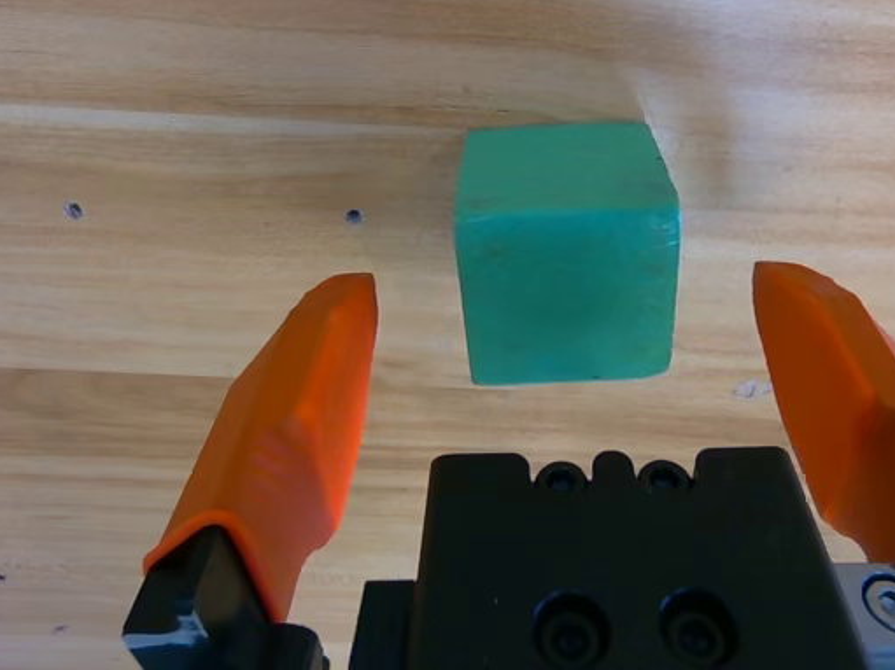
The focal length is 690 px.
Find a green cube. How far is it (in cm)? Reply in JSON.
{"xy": [568, 252], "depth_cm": 12.3}
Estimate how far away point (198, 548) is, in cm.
7.6
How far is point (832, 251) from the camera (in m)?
0.172
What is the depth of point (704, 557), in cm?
6.7
